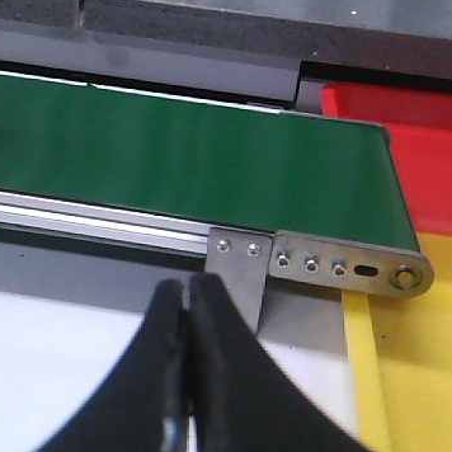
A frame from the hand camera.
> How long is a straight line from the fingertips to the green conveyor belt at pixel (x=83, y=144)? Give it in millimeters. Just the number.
280
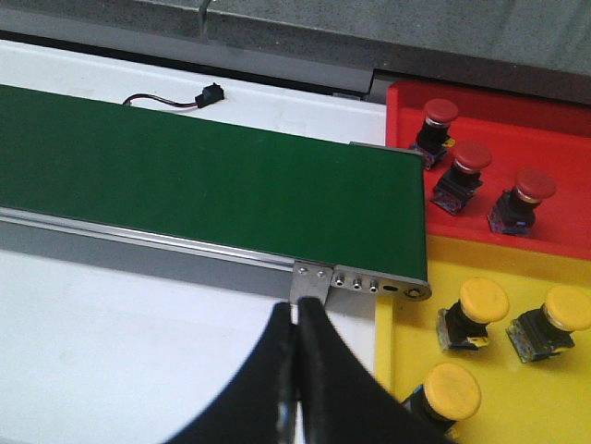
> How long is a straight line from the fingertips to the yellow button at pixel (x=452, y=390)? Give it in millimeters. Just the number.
235
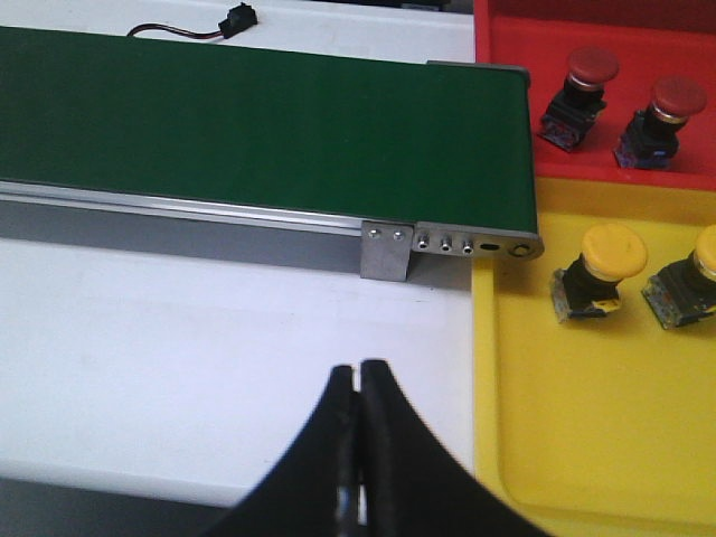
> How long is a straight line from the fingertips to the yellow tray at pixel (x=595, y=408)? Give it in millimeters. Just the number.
285
